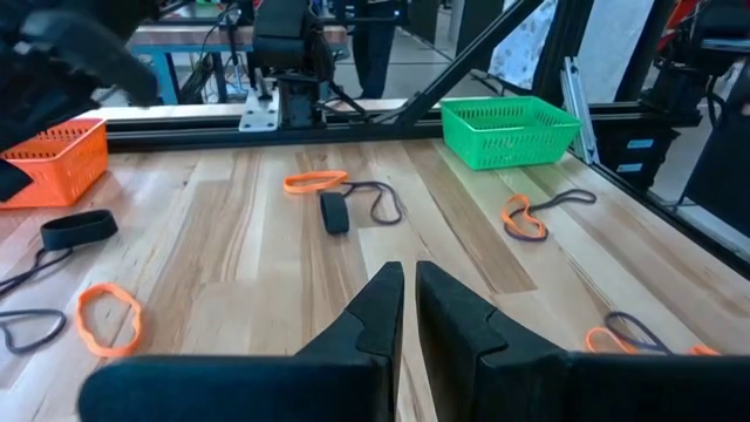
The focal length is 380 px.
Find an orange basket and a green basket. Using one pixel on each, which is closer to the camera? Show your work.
Orange basket: at (61, 157), depth: about 35.3 cm
Green basket: at (509, 130), depth: about 43.8 cm
Depths: 35.3 < 43.8
Closer: orange basket
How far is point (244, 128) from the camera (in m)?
0.508
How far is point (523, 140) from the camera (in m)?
0.452
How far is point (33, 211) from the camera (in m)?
0.368
